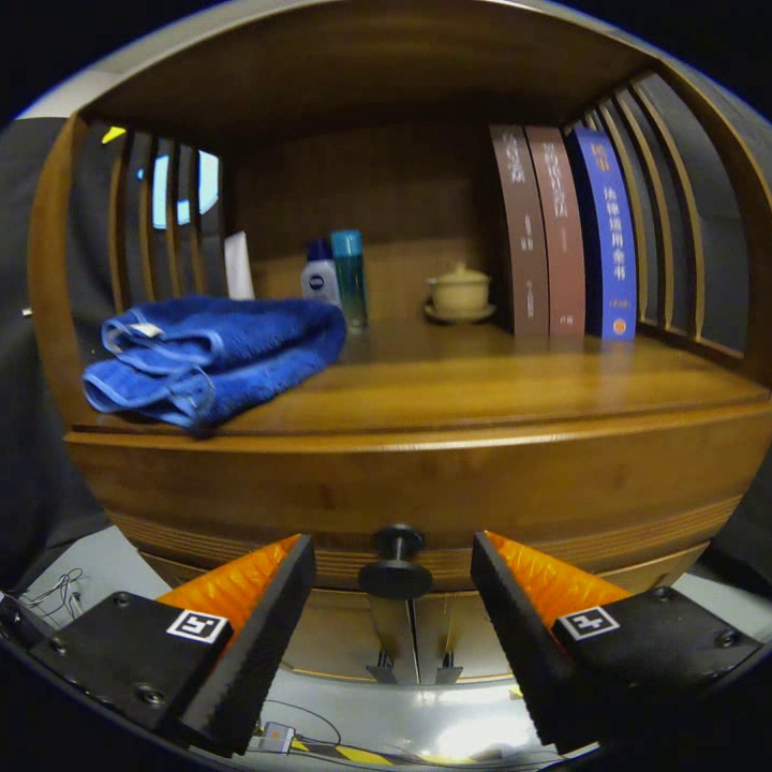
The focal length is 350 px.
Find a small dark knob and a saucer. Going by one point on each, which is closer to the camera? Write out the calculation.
Small dark knob: at (399, 543), depth: about 16.1 cm
Saucer: at (456, 317), depth: about 38.7 cm
Comparison: 16.1 < 38.7
Answer: small dark knob
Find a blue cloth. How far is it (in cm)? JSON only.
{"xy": [212, 352], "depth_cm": 18.7}
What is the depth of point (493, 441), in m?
0.145
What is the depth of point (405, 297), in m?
0.477
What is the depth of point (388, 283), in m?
0.470
